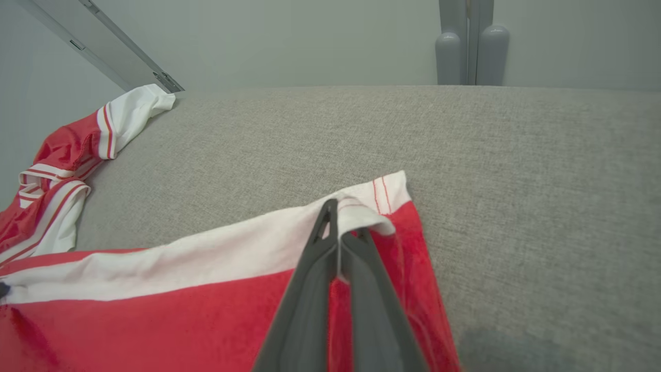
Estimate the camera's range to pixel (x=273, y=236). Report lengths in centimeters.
The camera is 15.4 cm from pixel (x=273, y=236).
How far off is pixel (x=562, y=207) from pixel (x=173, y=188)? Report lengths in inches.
That's roughly 11.3 in.
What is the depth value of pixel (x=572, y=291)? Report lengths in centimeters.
Approximately 10.2 cm.
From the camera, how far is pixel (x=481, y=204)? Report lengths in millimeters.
It's about 137 mm away.
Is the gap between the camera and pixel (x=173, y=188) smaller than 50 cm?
Yes.
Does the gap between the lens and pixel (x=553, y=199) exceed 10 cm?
Yes.
